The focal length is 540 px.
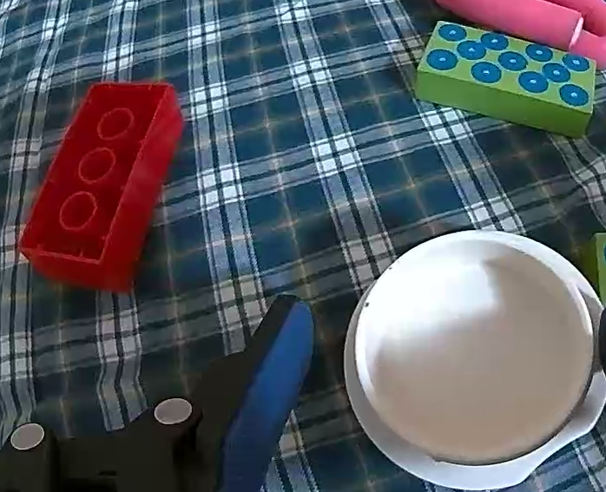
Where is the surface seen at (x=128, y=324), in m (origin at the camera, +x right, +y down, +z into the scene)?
(-0.051, 0.023, 0.149)

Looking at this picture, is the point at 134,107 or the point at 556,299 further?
the point at 134,107

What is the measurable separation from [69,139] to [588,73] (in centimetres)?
17.4

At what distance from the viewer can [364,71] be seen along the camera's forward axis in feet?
0.61

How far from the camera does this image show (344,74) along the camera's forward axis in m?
0.19

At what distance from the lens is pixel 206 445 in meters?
0.08

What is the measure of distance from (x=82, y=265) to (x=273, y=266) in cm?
5.4

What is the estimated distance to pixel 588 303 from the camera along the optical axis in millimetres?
104

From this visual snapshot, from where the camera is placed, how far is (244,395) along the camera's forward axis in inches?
3.58

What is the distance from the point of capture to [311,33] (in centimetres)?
19.9

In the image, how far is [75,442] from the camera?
8.4 centimetres

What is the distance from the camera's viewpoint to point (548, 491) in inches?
4.40

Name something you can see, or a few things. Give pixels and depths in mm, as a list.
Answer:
- white round dish [477,366]: 104 mm
- red brick [104,175]: 149 mm
- pink U-shaped toy [530,2]: 160 mm

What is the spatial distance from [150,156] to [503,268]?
105 millimetres

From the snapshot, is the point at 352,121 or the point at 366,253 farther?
the point at 352,121

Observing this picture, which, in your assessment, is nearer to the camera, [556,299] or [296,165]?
[556,299]

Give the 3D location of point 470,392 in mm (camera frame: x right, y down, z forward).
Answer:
(32, 30, 101)

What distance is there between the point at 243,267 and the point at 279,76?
0.08 metres
